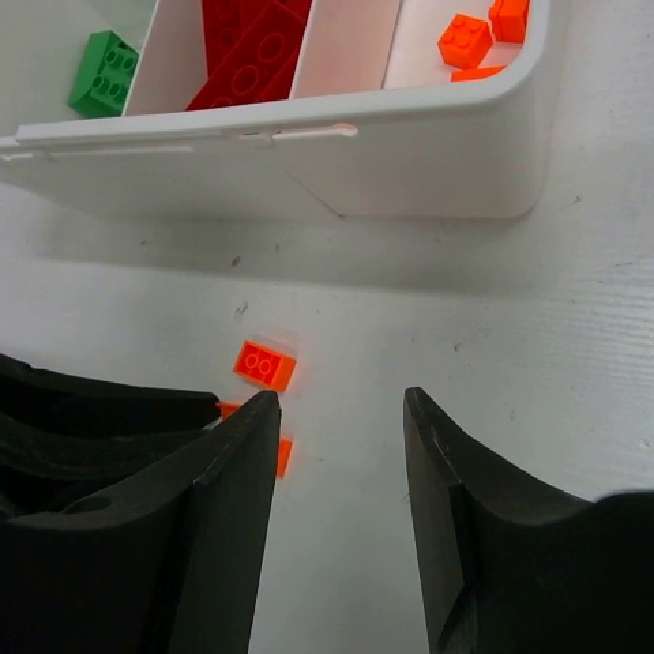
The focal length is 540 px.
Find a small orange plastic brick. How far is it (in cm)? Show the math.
Position in the image: (468, 40)
Endpoints: (447, 30), (486, 55)
Apparent span = √((486 − 447)² + (55 − 30)²) = 46 px
Actual span ≈ 1.9 cm
Depth = focal length × actual span / apparent span = 540 × 1.9 / 46 = 22.3 cm
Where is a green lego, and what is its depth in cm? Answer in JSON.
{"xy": [106, 68], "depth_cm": 30.2}
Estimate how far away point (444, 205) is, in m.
0.208
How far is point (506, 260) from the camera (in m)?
0.211
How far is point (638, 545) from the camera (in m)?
0.032
